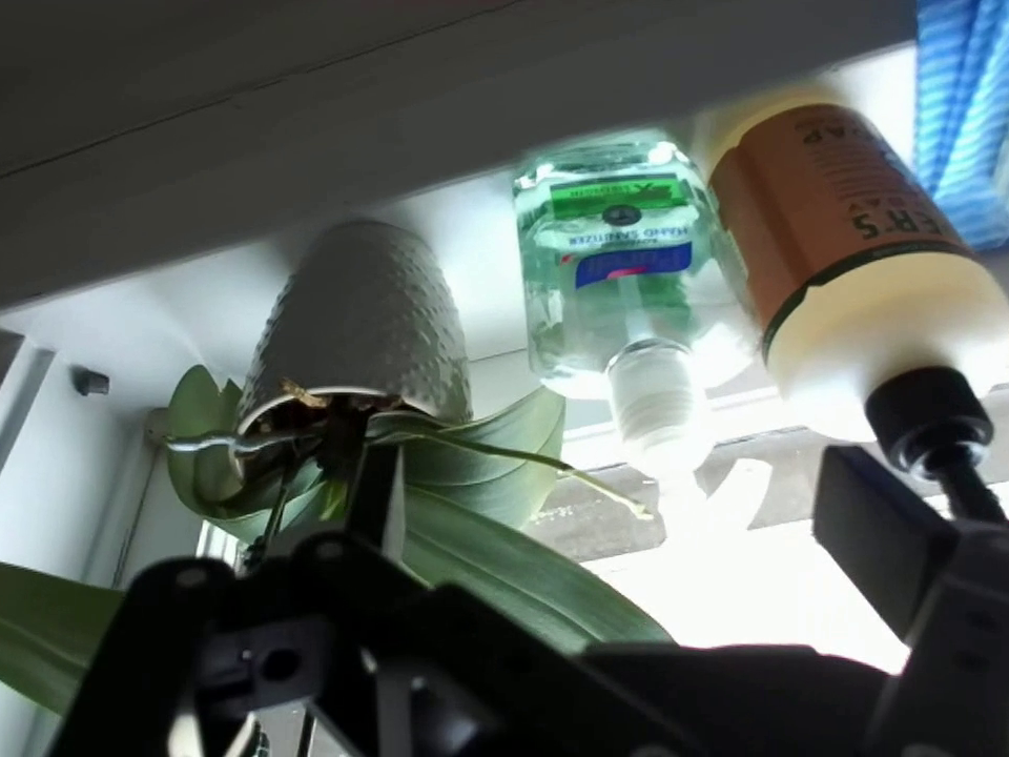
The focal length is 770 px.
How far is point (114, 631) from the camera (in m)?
0.096
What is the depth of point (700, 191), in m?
0.272
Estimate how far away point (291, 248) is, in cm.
32.7
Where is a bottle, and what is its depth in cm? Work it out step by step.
Pixel: (641, 332)
Edges: (528, 332), (731, 285)
Apparent size = sqrt((731 - 528)^2 + (332 - 285)^2) = 208 px
True size ≈ 6.5 cm
Distance from the camera = focal length * true size / apparent size = 770 * 6.5 / 208 = 24.1 cm
